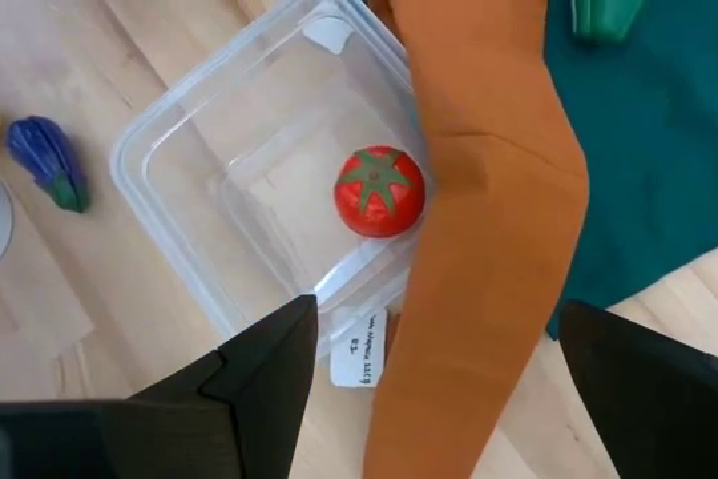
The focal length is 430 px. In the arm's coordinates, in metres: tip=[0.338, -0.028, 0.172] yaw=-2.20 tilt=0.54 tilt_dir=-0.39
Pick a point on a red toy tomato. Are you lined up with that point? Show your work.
Red toy tomato: at (378, 190)
Spot straight below the gripper: (445, 315)
Offset right in the picture ≈ -0.037 m
Offset up in the picture ≈ 0.068 m
Picture right, in the arm's axes = (cos(yaw), sin(yaw)) = (cos(-2.20), sin(-2.20)) = (-0.589, -0.808)
Picture up, in the arm's axes = (-sin(yaw), cos(yaw)) = (0.808, -0.589)
Move = offset right * picture right + offset up * picture up = -0.037 * (-0.589, -0.808) + 0.068 * (0.808, -0.589) = (0.077, -0.010) m
Goal = tip + move = (0.338, -0.028) + (0.077, -0.010) = (0.415, -0.038) m
Length of the move = sqrt(0.077^2 + (-0.010)^2) = 0.078 m
Lined up (within 0.02 m)? 0.078 >= 0.02, so no
